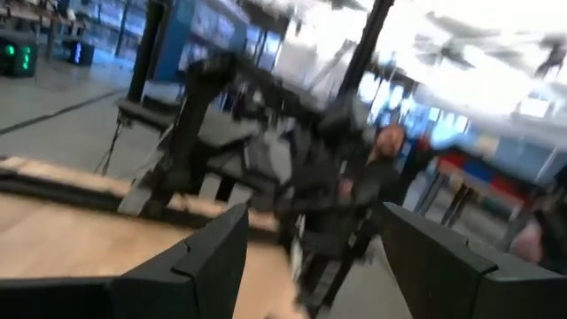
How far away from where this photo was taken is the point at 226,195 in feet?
3.641

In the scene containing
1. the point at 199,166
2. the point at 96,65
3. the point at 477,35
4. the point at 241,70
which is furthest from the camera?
the point at 96,65

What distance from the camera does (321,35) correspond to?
4730 millimetres

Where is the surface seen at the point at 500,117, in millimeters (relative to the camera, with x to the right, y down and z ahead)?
(3369, -707, 4447)

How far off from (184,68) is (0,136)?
2.432 metres

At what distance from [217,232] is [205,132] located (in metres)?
1.111

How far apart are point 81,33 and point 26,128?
312.5cm

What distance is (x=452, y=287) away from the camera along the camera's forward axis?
0.216 feet

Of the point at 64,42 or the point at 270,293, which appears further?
the point at 64,42

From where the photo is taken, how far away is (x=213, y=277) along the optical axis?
7.0cm

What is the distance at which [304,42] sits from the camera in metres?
4.816

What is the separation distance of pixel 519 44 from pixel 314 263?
3.201 metres

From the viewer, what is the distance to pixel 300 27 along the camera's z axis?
476.7 centimetres

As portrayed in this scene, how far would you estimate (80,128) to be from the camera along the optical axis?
316.4 centimetres

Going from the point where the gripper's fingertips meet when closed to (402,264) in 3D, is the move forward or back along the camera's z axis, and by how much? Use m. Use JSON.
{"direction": "back", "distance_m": 0.022}

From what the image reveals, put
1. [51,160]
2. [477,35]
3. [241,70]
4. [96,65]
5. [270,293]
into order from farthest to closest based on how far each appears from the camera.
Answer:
[96,65] > [477,35] > [51,160] > [270,293] > [241,70]

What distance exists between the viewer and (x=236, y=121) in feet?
4.963

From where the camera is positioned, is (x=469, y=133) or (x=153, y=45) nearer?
(x=153, y=45)

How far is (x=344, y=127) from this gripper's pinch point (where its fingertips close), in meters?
0.320

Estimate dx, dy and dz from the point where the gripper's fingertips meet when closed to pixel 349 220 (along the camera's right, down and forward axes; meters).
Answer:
(0.084, 0.066, 0.316)

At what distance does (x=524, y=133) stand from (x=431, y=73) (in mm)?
1691

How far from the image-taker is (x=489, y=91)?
4425mm

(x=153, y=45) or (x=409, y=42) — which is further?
(x=409, y=42)

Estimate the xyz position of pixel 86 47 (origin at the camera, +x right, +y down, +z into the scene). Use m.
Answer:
(-3.555, -2.053, 5.060)

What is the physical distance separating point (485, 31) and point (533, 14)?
0.507 meters

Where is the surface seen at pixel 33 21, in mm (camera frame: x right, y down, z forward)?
(-3805, -2122, 4287)

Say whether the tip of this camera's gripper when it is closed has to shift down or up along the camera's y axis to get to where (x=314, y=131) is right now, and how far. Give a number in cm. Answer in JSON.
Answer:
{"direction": "up", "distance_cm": 6.7}
